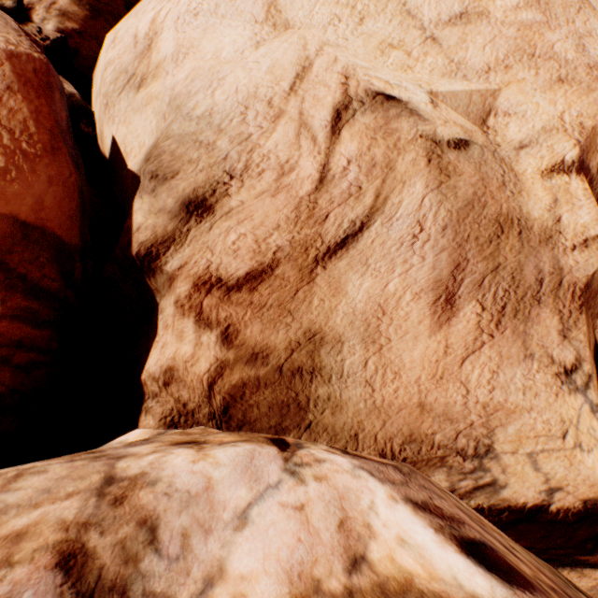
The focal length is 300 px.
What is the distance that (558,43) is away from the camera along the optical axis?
4148 millimetres

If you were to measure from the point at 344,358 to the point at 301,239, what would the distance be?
4.52ft

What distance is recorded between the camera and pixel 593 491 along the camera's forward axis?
3.10m

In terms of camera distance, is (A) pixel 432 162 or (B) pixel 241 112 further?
(B) pixel 241 112

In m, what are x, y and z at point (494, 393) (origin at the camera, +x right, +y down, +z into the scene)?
(1.98, 0.96, 3.03)

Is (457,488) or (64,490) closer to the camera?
(64,490)

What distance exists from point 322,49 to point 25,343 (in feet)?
15.1

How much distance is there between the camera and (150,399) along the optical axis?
379 centimetres

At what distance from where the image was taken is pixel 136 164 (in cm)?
399

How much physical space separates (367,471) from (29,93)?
484cm

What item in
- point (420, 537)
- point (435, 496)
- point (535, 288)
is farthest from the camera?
point (535, 288)

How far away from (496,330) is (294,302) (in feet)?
7.01

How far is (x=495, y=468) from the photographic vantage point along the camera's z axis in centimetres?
316

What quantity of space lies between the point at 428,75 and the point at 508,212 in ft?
7.29

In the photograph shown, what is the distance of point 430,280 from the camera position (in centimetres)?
303

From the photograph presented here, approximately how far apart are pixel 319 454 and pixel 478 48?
5.57 metres

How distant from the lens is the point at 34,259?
3.06 metres

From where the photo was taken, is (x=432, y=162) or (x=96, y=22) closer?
(x=432, y=162)

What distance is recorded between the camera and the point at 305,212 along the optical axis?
129 inches

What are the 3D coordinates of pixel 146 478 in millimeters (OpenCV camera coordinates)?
(-1118, 1316, 2188)

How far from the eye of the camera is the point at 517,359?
313cm

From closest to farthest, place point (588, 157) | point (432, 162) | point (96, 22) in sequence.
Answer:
point (432, 162) → point (588, 157) → point (96, 22)

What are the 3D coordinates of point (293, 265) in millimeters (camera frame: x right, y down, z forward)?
(-56, -360, 3248)
